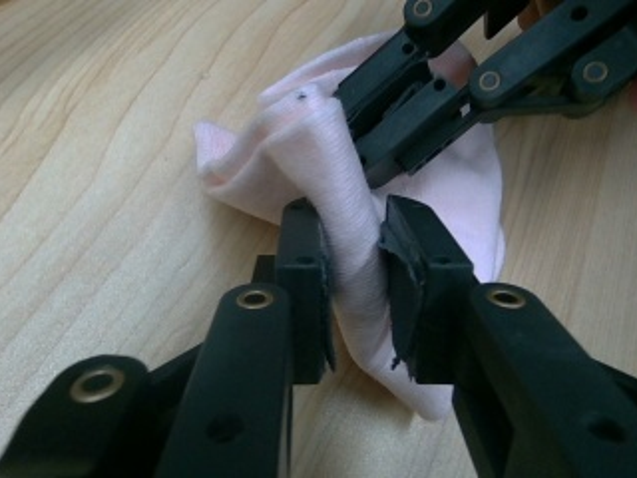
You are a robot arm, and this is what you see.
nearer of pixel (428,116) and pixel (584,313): pixel (428,116)
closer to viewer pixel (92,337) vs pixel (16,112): pixel (92,337)
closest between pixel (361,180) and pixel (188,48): pixel (361,180)
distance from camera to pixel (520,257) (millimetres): 145
